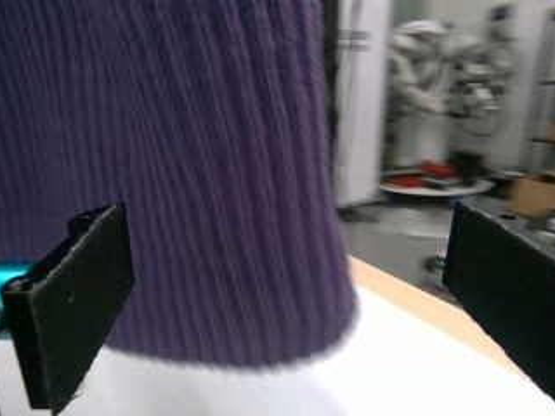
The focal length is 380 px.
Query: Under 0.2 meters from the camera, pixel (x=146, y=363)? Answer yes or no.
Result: no
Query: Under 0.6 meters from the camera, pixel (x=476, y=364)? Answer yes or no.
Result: yes
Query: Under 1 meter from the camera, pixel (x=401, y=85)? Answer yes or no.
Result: no
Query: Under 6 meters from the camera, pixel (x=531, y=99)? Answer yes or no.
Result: yes
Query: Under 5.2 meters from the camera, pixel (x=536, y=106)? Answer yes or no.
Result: yes
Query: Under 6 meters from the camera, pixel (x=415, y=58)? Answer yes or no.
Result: yes
